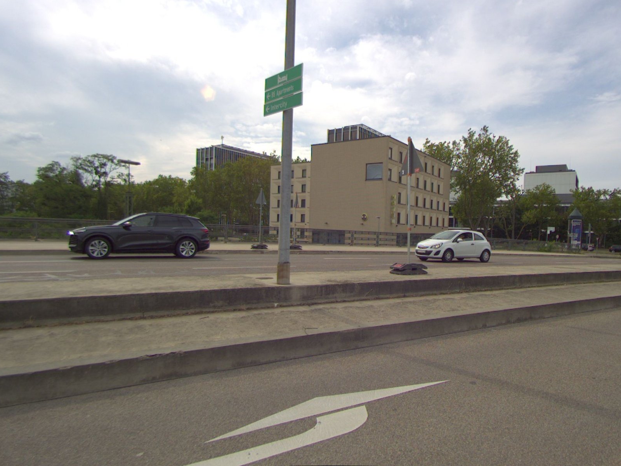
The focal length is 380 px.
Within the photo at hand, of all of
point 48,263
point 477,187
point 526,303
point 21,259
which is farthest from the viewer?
point 477,187

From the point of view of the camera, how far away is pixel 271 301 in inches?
239

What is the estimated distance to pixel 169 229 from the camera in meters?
14.7

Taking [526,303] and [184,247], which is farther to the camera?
[184,247]

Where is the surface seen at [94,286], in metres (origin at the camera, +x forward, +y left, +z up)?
(5.89, 3.19, -0.77)

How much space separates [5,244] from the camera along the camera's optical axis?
52.8ft

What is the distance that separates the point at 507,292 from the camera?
307 inches

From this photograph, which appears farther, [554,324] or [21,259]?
[21,259]

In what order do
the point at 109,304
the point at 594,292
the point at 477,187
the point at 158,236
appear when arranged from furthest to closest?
1. the point at 477,187
2. the point at 158,236
3. the point at 594,292
4. the point at 109,304

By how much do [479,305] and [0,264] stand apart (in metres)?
12.0

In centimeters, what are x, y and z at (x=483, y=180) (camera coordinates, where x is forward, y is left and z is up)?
(6892, -3199, 930)

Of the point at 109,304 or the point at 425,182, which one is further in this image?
the point at 425,182

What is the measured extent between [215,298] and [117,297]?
1.25 meters

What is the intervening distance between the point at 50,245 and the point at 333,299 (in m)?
14.4

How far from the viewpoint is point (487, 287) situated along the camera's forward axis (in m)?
8.15

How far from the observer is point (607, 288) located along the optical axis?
28.9ft

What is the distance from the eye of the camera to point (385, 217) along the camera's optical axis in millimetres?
50791

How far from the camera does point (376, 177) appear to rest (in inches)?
1992

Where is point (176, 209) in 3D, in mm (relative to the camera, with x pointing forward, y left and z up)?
(72861, 24731, 4108)

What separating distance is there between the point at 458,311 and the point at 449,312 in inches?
6.9

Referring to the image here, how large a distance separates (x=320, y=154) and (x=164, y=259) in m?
45.6

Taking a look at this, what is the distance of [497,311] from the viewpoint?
6.43 m

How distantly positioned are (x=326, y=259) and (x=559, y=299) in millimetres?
8630
